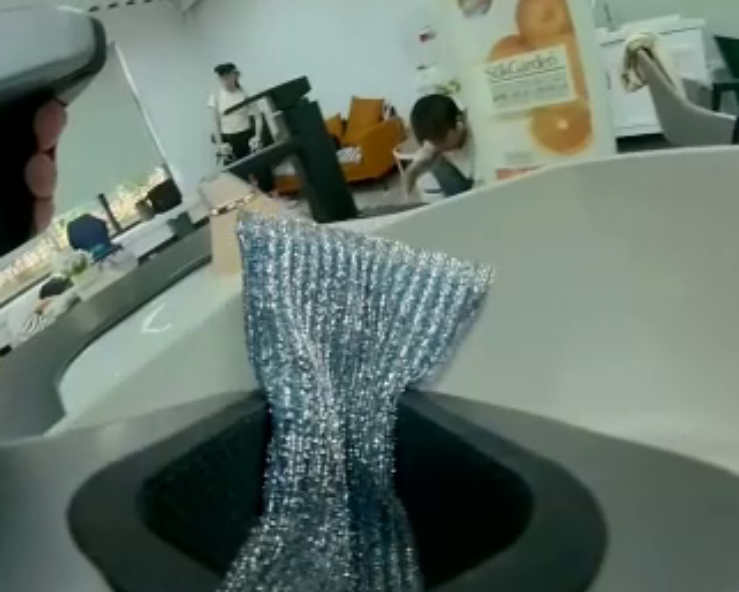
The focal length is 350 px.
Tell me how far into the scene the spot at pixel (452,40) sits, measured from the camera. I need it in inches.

Roughly 7.2 in.

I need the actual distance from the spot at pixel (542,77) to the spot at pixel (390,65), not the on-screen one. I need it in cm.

It comes to 304.8 cm.

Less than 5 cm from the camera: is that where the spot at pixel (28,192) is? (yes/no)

No.

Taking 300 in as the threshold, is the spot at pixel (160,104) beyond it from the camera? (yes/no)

No.

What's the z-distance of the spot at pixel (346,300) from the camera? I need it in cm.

9.9 cm or so.

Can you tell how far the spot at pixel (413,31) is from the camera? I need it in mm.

The depth is 2309 mm.

